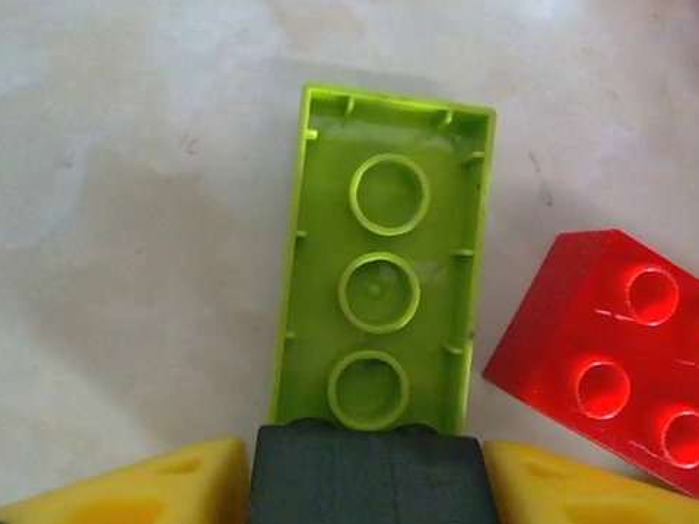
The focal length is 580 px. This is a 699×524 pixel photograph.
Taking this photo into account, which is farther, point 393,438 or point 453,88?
point 453,88

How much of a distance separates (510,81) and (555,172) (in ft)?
0.063

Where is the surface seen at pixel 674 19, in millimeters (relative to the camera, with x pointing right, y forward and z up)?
(64, 110, 48)

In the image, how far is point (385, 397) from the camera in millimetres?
96

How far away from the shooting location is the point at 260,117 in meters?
0.103

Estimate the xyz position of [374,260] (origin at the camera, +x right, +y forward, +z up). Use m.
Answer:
(0.004, 0.092, 0.000)

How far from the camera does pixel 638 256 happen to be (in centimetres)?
8.8

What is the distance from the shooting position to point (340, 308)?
0.097m

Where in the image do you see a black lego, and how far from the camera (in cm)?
(371, 510), 7.1 cm

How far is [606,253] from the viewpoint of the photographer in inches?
3.49

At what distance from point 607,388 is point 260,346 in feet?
0.190

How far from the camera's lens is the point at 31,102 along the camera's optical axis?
0.099 metres

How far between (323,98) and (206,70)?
0.94 inches

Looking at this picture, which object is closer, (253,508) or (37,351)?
(253,508)

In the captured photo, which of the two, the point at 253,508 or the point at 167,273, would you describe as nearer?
the point at 253,508

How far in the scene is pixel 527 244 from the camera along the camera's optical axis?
108 mm

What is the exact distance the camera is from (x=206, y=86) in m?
0.102

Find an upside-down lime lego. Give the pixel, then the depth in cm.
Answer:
(383,269), 9.6 cm

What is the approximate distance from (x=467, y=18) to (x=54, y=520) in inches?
4.02
